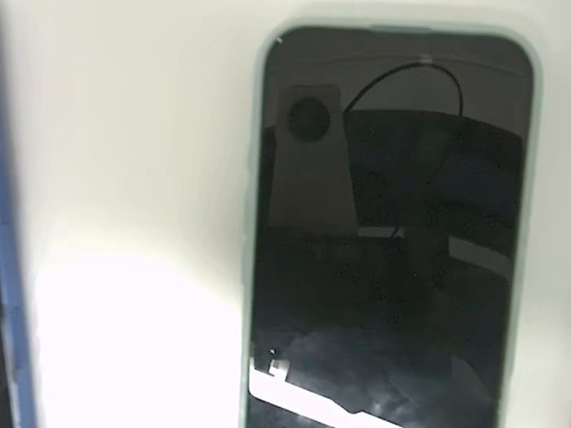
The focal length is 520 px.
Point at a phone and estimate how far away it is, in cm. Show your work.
Location: (393, 111)
Edges: (250, 292), (511, 316)
Apparent size = √((511 - 250)² + (316 - 292)²) = 262 px
True size ≈ 7.2 cm
Distance from the camera = focal length · true size / apparent size = 520 · 7.2 / 262 = 14.3 cm
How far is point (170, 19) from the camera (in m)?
0.150
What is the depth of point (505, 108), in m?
0.138
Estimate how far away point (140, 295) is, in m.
0.157
